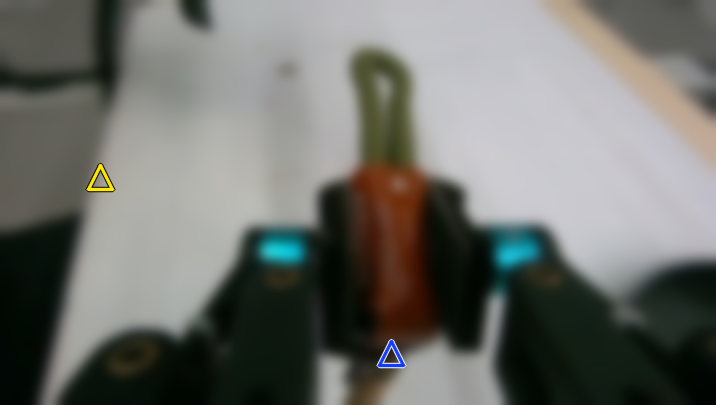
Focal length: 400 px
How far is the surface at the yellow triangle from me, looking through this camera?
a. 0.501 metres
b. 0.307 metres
b.
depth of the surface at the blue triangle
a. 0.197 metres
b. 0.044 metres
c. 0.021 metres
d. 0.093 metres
d.
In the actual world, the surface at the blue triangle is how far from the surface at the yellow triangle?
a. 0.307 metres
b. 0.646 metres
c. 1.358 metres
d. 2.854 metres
a.
